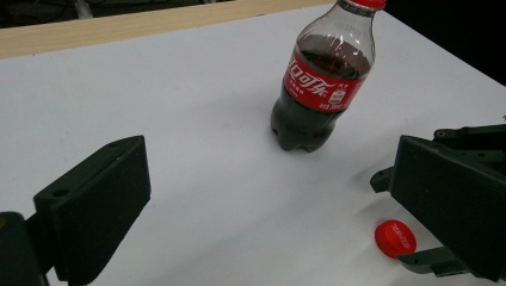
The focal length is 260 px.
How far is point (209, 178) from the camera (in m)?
0.22
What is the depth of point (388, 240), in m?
0.21
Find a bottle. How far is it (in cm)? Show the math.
Position in the image: (331, 62)
Endpoints: (290, 60), (360, 84)
Span in the image = sqrt((360 - 290)^2 + (84 - 60)^2) = 74 px
True span: about 5.7 cm
Depth = focal length * true span / span in the image = 260 * 5.7 / 74 = 20.0 cm
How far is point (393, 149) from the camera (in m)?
0.29
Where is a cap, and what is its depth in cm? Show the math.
Position in the image: (394, 236)
Endpoints: (377, 244), (412, 232)
Span in the image = sqrt((412 - 377)^2 + (244 - 232)^2) = 37 px
True span: about 3.0 cm
Depth = focal length * true span / span in the image = 260 * 3.0 / 37 = 21.1 cm
